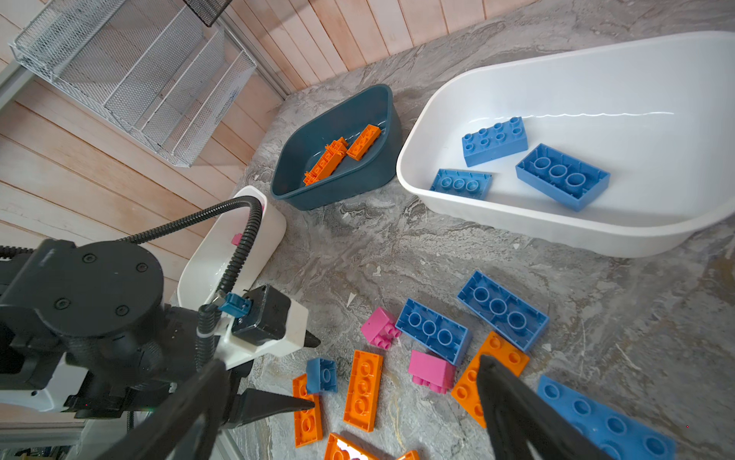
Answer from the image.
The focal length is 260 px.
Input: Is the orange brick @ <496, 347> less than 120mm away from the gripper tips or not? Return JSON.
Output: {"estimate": false}
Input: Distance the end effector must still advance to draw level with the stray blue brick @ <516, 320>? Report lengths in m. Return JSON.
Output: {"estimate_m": 0.094}
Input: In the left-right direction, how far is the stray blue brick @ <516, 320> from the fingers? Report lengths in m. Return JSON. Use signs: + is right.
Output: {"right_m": 0.142}
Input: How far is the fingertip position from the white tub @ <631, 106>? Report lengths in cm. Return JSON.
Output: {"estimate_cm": 33.5}
